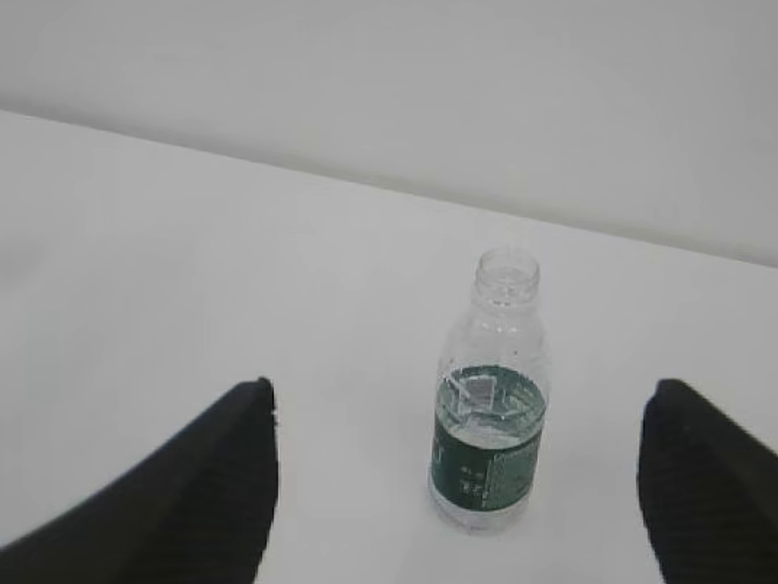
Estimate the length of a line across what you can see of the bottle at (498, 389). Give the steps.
Physical size ≈ 5.5 cm
Edge pixels: (438, 384), (548, 394)
Size in the image = √((548 − 438)² + (394 − 384)²) = 110 px
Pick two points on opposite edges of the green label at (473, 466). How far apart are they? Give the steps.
Physical size ≈ 5.6 cm
Edge pixels: (431, 461), (533, 474)
Size in the image = √((533 − 431)² + (474 − 461)²) = 103 px
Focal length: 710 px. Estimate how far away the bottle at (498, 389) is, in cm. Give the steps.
Depth = focal length × physical size ÷ size in the image = 710 × 5.5 ÷ 110 = 35.5 cm
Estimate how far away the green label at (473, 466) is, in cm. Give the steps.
Depth = focal length × physical size ÷ size in the image = 710 × 5.6 ÷ 103 = 38.6 cm
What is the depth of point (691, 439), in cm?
9.9
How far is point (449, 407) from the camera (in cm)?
35.6
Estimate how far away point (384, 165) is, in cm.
69.3
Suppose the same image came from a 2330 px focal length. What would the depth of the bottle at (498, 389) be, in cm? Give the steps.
Depth = focal length × physical size ÷ size in the image = 2330 × 5.5 ÷ 110 = 116.5 cm
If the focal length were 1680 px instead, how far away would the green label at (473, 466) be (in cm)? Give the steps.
Depth = focal length × physical size ÷ size in the image = 1680 × 5.6 ÷ 103 = 91.3 cm
